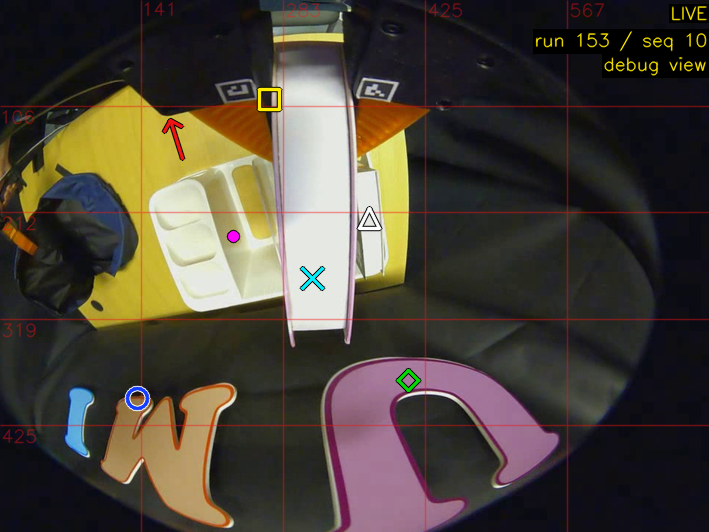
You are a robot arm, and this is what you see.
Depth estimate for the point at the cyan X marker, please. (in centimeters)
Around 12.2 centimetres
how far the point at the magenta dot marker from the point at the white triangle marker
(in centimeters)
Around 24.9 centimetres
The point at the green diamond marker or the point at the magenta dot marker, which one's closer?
The point at the green diamond marker
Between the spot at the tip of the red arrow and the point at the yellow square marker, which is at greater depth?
The spot at the tip of the red arrow
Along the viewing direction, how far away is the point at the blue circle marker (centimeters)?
Around 22.6 centimetres
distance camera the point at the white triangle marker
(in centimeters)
Around 26.6 centimetres
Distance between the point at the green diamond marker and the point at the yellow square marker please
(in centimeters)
Around 30.6 centimetres
